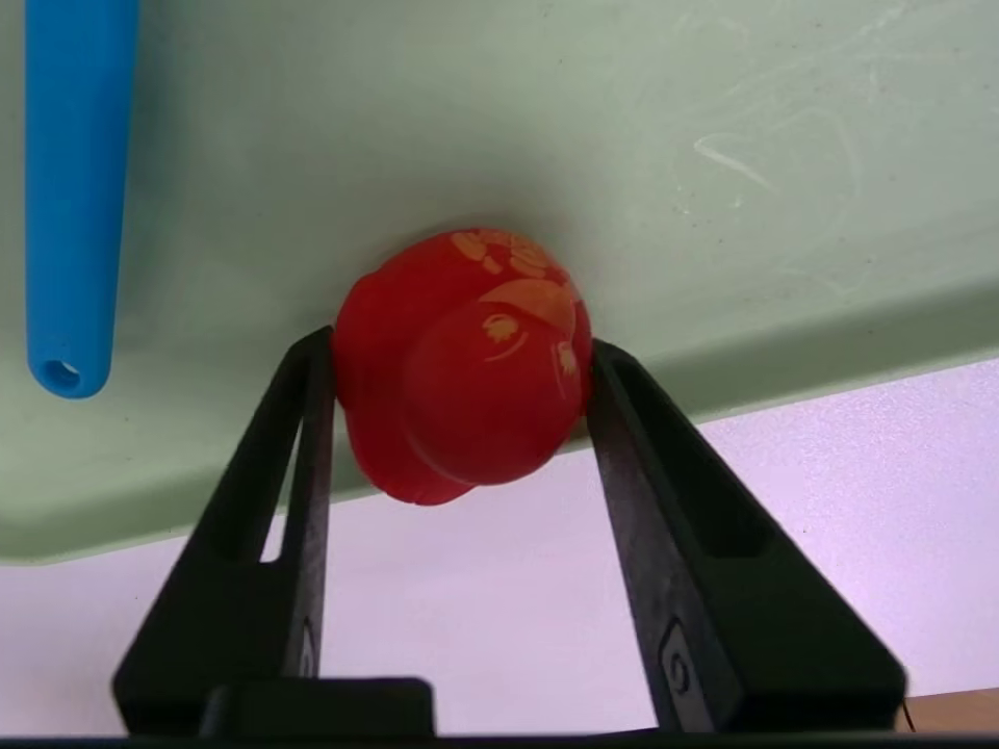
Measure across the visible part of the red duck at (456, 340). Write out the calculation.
Actual size: about 4.6 cm
Edge pixels: (425, 239), (502, 483)
Size in the image = sqrt((502 - 425)^2 + (483 - 239)^2) = 256 px
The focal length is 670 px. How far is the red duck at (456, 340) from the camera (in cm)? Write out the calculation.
Depth = focal length * actual size / size in the image = 670 * 4.6 / 256 = 12.0 cm
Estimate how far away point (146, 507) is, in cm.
15.9
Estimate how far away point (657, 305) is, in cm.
12.6
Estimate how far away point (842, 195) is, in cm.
11.2
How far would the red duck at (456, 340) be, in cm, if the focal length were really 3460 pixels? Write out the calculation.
Depth = focal length * actual size / size in the image = 3460 * 4.6 / 256 = 62.2 cm
